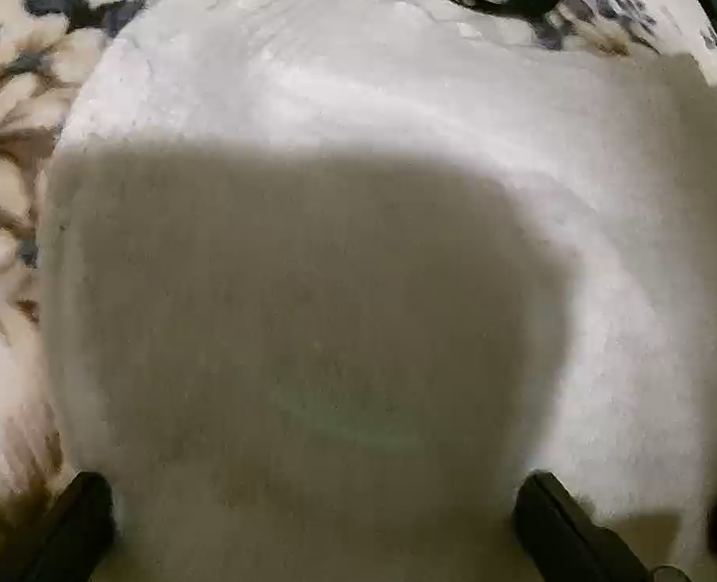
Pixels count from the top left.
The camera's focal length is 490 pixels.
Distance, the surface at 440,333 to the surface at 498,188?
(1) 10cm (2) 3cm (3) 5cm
3
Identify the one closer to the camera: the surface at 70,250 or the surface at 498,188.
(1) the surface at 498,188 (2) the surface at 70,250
2
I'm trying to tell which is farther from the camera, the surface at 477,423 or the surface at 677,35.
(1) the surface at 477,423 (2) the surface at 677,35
2
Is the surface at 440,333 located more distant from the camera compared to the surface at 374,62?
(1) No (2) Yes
1
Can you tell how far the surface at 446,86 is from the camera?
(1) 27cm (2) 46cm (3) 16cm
3
